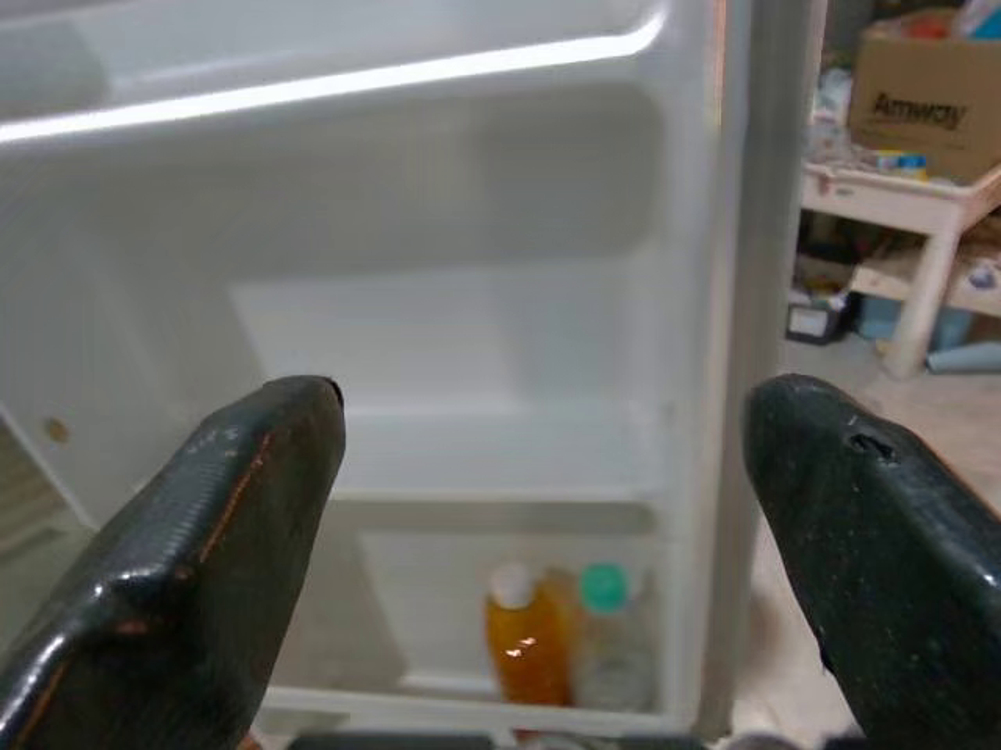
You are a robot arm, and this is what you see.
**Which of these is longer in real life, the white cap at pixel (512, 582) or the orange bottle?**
The orange bottle

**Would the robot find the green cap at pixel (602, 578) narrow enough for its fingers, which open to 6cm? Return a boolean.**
True

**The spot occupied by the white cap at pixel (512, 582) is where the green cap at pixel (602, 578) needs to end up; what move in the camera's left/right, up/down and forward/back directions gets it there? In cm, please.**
Left: 6.2cm; down: 1.3cm; forward: 3.4cm

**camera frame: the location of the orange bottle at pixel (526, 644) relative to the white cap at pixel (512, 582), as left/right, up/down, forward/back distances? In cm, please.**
Right: 1.1cm; down: 5.1cm; forward: 0.9cm

